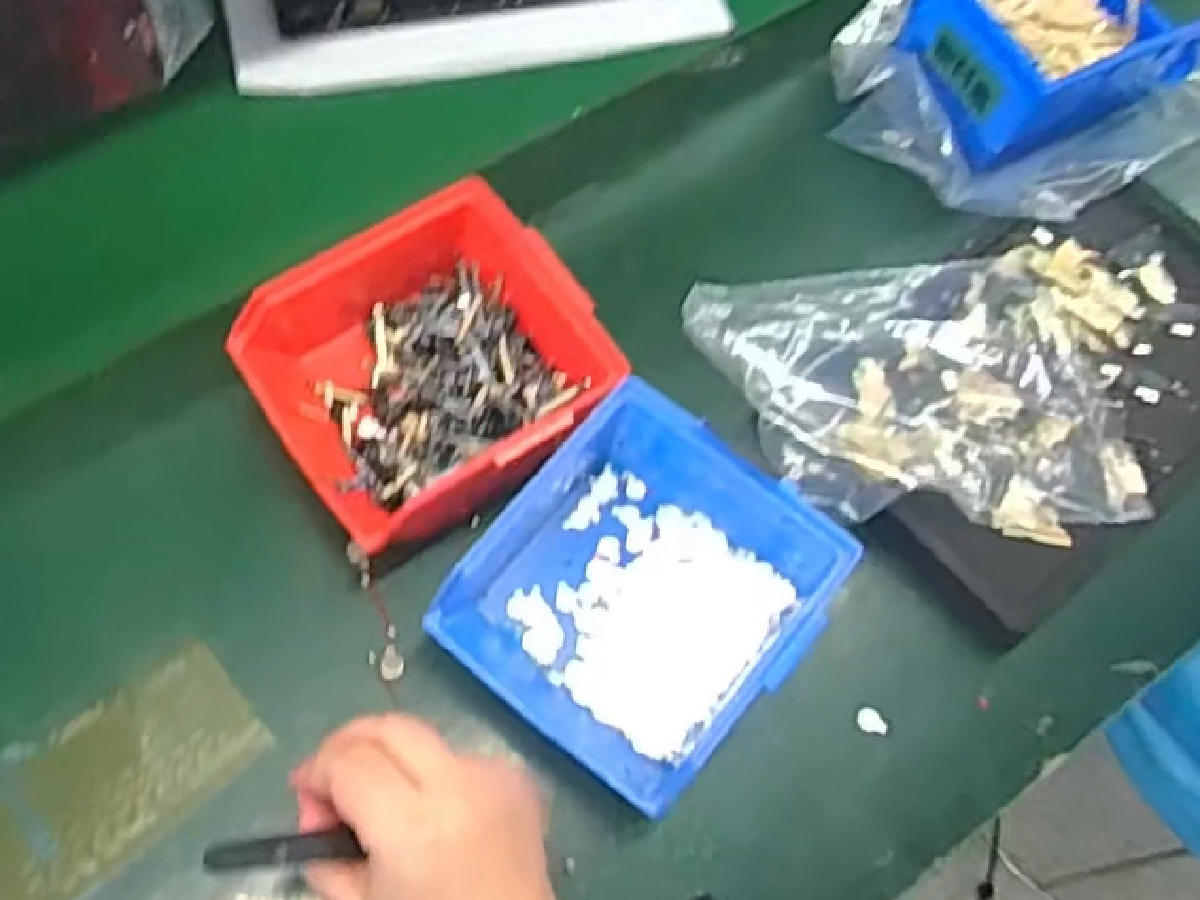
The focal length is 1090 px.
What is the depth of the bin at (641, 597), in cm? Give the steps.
Opposite edges: (758, 468), (534, 731)
Physical size ≈ 14.5 cm
Size in pixels = √((758 − 534)² + (731 − 468)²) = 345 px
Depth = focal length × physical size / size in pixels = 1090 × 14.5 / 345 = 45.8 cm
